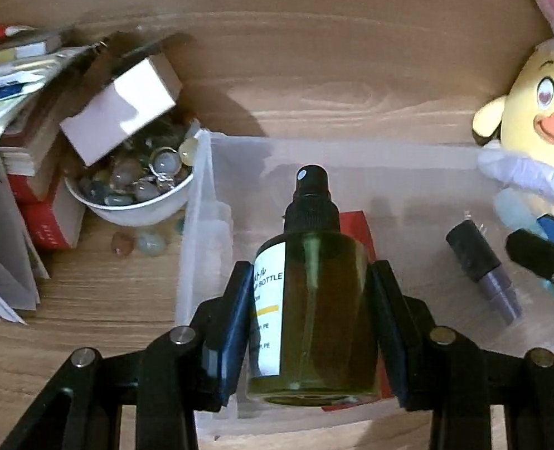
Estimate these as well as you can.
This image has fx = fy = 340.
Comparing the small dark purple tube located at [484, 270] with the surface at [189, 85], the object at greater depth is the surface at [189, 85].
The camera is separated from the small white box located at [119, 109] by 18.0 centimetres.
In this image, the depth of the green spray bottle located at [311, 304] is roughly 8.9 centimetres.
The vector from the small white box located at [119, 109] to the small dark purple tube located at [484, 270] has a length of 26.7 centimetres.
